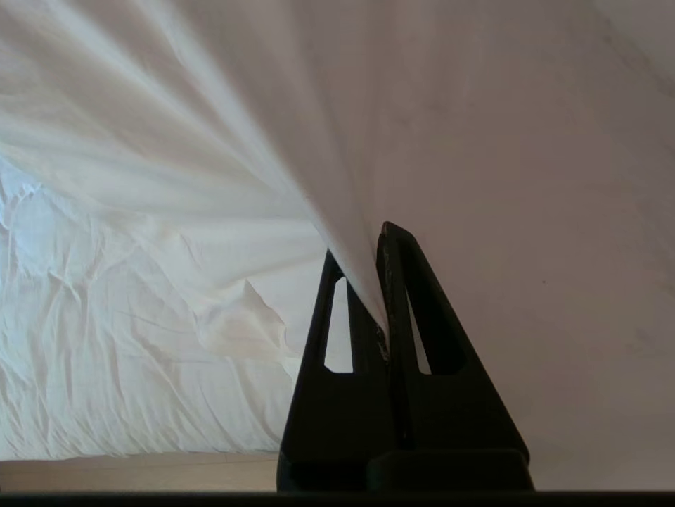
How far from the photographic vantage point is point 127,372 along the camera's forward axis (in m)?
0.673

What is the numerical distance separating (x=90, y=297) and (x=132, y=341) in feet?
0.352

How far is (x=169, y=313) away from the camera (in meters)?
0.632

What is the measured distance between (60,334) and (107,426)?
0.166 meters

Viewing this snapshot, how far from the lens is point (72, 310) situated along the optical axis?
0.716 m

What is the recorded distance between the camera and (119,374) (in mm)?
679

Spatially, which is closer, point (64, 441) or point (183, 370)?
point (183, 370)

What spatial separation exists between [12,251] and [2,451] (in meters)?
0.378

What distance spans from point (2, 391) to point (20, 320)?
0.147m

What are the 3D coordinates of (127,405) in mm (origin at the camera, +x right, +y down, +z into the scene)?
(-315, 229, 679)

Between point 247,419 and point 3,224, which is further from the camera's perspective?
point 3,224

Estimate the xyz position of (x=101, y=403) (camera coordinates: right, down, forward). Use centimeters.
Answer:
(-36.6, 23.2, 70.0)

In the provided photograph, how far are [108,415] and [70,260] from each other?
0.817ft

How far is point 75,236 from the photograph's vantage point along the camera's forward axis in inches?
27.78

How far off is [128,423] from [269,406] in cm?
26.6

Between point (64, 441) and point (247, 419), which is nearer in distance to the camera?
point (247, 419)

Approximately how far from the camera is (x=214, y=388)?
0.610 metres

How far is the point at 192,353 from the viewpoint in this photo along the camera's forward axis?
0.621m

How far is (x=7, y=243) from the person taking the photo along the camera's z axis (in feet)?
2.541

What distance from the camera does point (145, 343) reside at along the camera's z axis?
65.4 centimetres

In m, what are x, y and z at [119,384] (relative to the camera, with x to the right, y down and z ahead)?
(-0.327, 0.196, 0.680)
